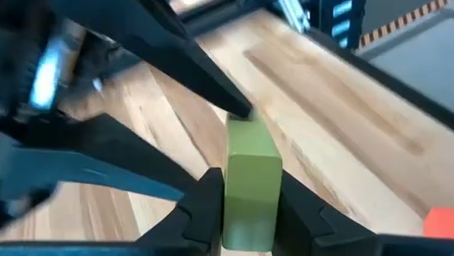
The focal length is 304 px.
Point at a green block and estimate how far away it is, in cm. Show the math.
Position in the image: (250, 185)
Endpoints: (223, 179), (281, 183)
Size in the image = √((281 - 223)² + (183 - 179)²) = 58 px
Physical size ≈ 1.5 cm
Distance from the camera = focal length × physical size / size in the image = 304 × 1.5 / 58 = 7.9 cm
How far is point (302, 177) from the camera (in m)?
0.293
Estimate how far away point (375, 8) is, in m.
2.057
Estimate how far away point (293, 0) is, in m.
0.469
